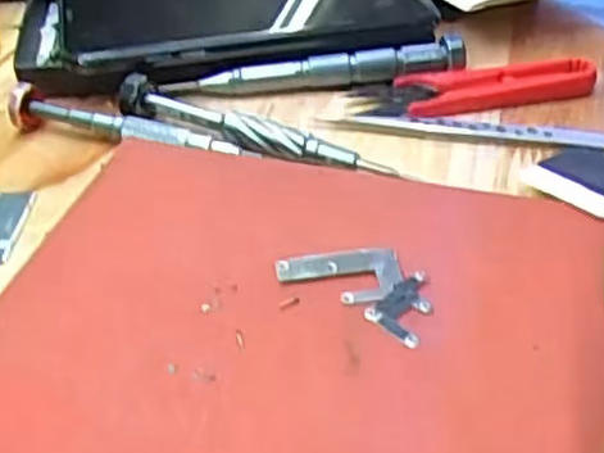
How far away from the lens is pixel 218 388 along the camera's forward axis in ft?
0.708

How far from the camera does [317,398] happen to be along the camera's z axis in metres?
0.211

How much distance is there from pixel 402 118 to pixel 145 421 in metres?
0.166

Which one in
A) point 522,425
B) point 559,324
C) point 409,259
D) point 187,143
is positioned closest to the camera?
point 522,425

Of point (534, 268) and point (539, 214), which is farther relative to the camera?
point (539, 214)

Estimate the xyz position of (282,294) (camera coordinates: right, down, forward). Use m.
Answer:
(-0.006, 0.020, 0.244)

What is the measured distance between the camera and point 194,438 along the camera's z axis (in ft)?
0.669

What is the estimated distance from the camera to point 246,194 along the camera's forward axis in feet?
0.924

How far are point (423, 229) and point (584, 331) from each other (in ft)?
0.204

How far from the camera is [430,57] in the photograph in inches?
13.73

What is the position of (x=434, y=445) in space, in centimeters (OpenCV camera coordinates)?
(3.2, 5.3, 19.9)

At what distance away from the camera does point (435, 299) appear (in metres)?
0.241

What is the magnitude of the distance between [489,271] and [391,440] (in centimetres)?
7.1

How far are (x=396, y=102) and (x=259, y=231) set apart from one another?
10.8cm

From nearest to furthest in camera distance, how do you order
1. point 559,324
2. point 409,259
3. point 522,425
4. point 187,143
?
point 522,425 < point 559,324 < point 409,259 < point 187,143

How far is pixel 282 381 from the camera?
0.707 feet

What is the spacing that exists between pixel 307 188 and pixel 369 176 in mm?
24

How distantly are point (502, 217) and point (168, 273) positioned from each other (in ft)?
0.359

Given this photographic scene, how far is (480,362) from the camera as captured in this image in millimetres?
220

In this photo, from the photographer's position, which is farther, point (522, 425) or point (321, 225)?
point (321, 225)

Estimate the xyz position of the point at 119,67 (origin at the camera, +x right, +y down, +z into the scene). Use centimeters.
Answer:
(-7.0, -6.1, 33.1)

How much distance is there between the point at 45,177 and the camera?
30.6 centimetres

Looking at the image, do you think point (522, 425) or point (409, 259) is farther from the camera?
point (409, 259)
